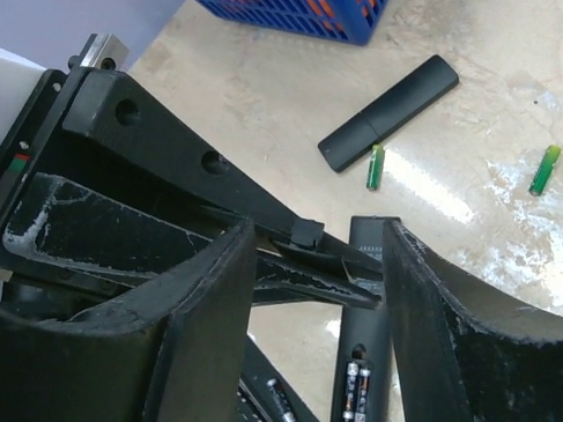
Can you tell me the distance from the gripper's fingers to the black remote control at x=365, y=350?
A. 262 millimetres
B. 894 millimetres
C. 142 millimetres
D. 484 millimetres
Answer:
A
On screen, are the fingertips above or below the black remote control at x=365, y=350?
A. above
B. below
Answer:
A
